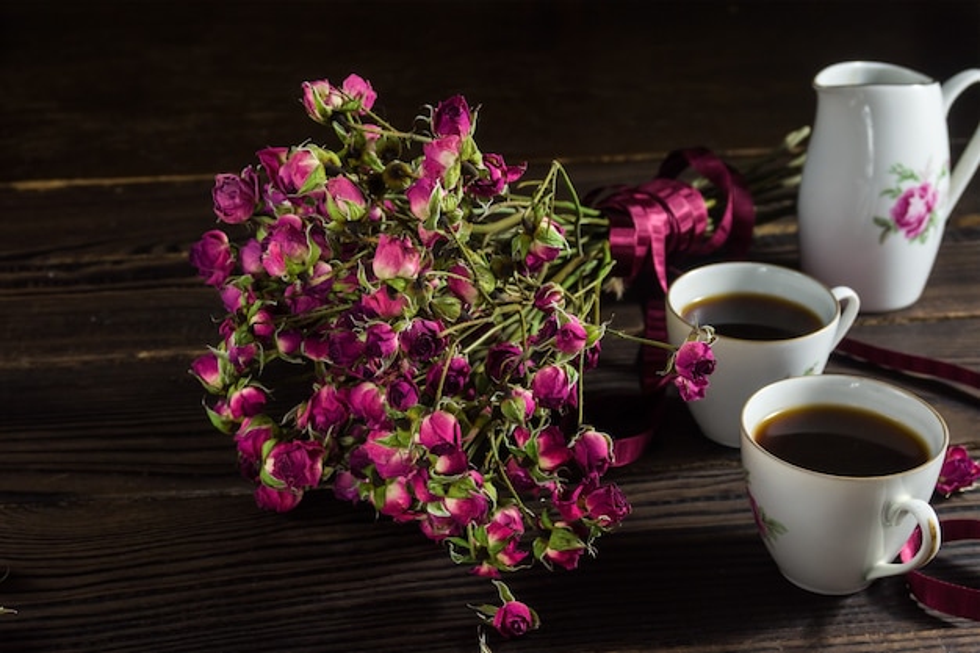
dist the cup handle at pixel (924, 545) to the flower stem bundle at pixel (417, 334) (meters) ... 0.209
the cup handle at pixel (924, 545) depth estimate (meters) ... 0.702
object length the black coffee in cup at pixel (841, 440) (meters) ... 0.070
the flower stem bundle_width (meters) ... 0.201
